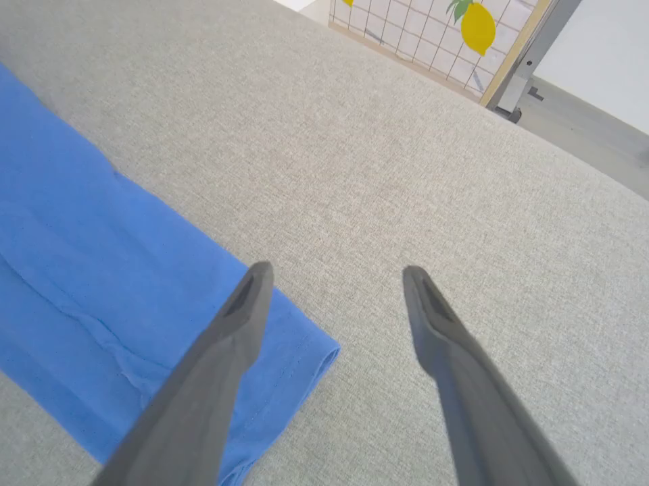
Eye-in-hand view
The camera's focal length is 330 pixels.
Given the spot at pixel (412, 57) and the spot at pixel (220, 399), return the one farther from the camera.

the spot at pixel (412, 57)

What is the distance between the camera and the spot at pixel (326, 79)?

~33.0 cm

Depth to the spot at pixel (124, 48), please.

~31.4 cm

